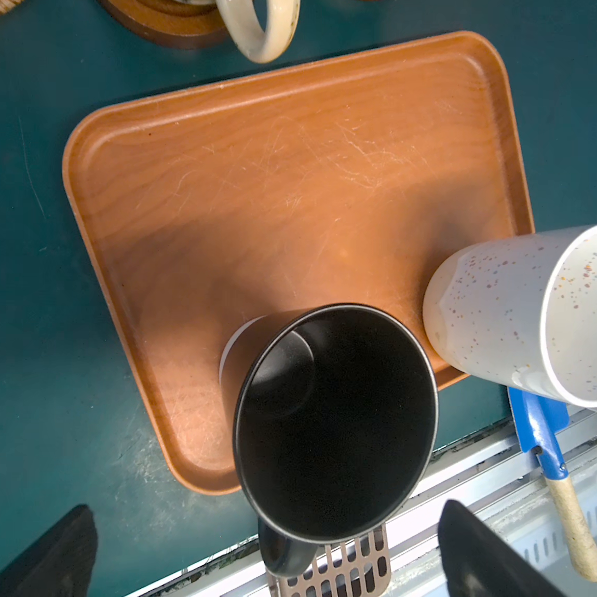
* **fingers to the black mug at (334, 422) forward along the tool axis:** 0.082 m
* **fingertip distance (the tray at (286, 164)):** 0.185 m
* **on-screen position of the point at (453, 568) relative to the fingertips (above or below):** below
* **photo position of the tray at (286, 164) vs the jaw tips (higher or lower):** higher
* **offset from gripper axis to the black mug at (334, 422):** 0.037 m right and 0.058 m down
